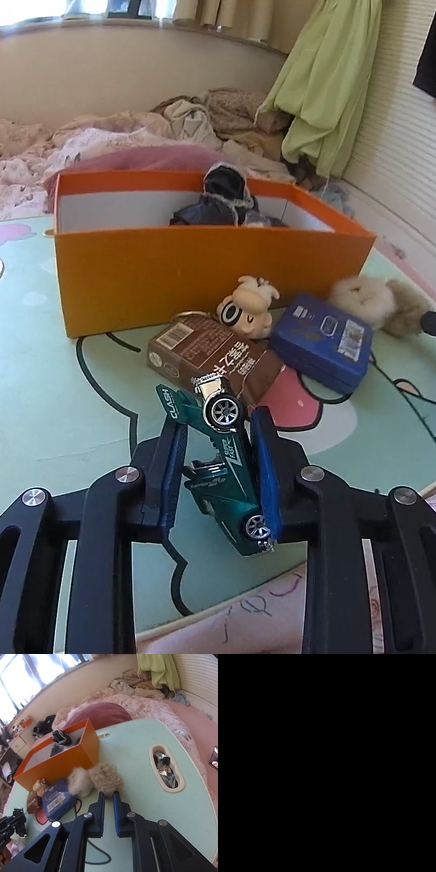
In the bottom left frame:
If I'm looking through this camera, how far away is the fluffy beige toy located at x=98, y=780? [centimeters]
13 cm

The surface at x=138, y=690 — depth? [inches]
32 in

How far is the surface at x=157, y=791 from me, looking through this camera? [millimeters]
128 mm

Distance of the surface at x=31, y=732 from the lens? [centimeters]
118 cm

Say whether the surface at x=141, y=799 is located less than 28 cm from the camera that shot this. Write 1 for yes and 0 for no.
1

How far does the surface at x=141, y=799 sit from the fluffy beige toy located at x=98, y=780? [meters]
0.06 m

